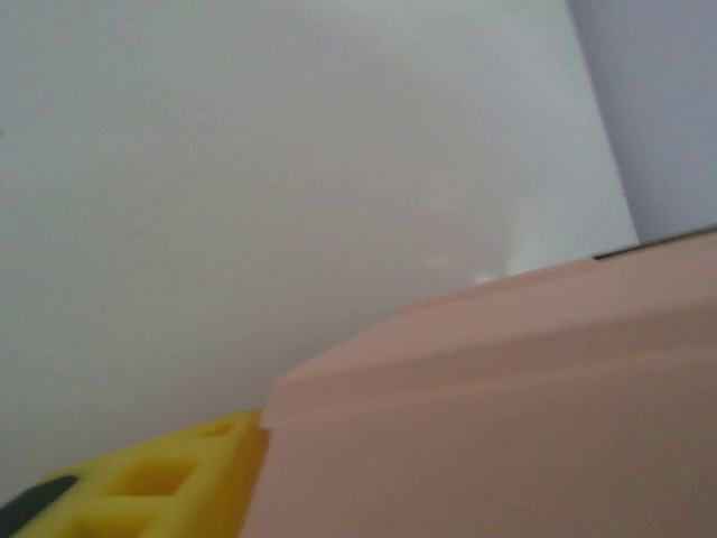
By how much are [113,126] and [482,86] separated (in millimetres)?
301

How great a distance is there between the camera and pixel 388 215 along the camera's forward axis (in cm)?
22.4

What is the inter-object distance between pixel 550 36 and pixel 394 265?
50.3 cm

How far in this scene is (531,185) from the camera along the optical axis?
384mm

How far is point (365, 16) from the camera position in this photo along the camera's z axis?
9.82 inches

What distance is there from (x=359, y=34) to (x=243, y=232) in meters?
0.15

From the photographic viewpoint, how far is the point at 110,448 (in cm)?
11.5

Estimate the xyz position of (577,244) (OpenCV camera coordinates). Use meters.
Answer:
(0.228, -0.025, 0.447)

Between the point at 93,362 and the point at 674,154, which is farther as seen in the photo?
the point at 674,154

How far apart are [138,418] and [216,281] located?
0.156 ft

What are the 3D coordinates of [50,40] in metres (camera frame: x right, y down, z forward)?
(-0.087, -0.066, 0.125)

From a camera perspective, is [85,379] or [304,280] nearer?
[85,379]

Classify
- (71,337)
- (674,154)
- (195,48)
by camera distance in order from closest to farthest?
(71,337) → (195,48) → (674,154)

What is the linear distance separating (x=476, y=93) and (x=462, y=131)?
0.180 ft

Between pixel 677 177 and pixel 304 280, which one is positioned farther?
pixel 677 177

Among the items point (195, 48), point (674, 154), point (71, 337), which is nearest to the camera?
point (71, 337)

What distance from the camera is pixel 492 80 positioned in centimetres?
37.1

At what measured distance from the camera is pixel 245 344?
0.15 m

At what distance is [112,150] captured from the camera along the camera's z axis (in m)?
0.13

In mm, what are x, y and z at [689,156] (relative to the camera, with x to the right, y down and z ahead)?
(480, -161, 623)

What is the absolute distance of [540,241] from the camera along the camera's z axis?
371mm

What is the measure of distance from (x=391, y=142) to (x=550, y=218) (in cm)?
22.9

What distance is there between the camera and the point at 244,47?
0.18 meters
